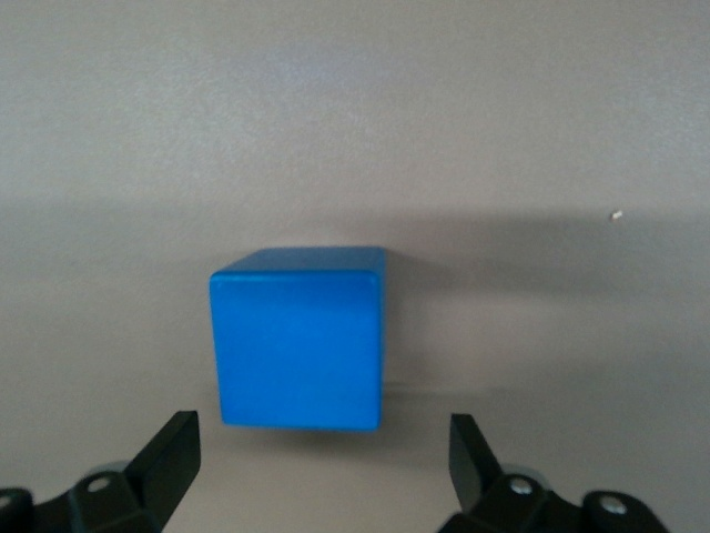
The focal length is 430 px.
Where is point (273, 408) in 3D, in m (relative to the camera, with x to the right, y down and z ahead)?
(-0.025, 0.042, 0.128)

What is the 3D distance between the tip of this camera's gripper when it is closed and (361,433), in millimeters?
27

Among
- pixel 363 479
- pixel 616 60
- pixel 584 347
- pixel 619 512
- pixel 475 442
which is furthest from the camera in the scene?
pixel 363 479

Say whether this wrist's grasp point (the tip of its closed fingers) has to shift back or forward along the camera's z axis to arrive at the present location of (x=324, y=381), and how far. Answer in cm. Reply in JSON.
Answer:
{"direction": "back", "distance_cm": 4.0}

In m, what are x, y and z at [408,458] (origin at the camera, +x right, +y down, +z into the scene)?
(0.022, 0.082, 0.185)

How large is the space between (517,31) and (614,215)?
7.4 cm

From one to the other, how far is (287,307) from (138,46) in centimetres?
12.0

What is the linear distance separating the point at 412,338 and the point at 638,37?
0.436ft

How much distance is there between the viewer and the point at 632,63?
5.77 inches

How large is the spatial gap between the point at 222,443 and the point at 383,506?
0.078m

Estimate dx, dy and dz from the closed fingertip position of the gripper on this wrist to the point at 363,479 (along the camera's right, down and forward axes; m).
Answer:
(0.013, 0.034, 0.026)

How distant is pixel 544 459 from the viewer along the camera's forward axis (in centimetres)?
18.0

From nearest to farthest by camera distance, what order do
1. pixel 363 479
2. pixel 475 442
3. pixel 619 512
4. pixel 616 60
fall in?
pixel 619 512, pixel 475 442, pixel 616 60, pixel 363 479

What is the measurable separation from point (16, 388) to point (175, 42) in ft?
0.556

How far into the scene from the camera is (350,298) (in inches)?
4.73

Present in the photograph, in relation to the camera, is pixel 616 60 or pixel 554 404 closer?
pixel 616 60

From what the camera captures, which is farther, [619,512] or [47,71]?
[47,71]

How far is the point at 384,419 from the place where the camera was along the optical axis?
182 millimetres

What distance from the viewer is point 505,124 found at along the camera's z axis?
15.4cm

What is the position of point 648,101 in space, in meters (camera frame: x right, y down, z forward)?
(0.102, -0.058, 0.149)

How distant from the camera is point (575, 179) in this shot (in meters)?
0.156

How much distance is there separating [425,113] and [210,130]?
8.2cm

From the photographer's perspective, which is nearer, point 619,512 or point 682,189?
point 619,512

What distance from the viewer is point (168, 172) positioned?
169mm

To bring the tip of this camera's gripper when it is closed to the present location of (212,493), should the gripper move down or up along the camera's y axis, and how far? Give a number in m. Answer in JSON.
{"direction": "down", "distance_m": 0.045}

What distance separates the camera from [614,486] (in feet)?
0.588

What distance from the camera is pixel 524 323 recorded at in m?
0.169
